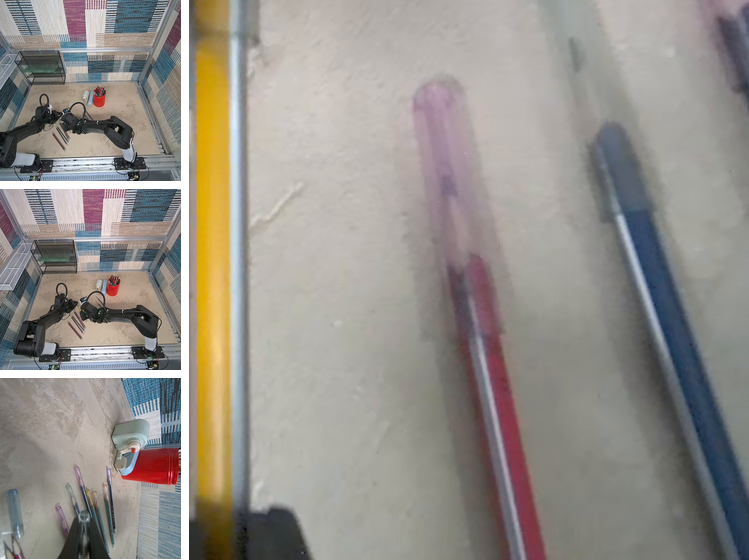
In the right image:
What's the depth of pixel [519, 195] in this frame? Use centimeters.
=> approx. 16.4 centimeters
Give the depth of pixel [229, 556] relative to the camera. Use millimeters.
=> approx. 92 millimeters
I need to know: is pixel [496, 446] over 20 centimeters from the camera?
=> no
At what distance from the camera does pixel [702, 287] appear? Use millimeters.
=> approx. 164 millimeters
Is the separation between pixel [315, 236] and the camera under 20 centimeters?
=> yes
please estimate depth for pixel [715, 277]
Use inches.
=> approx. 6.5 inches
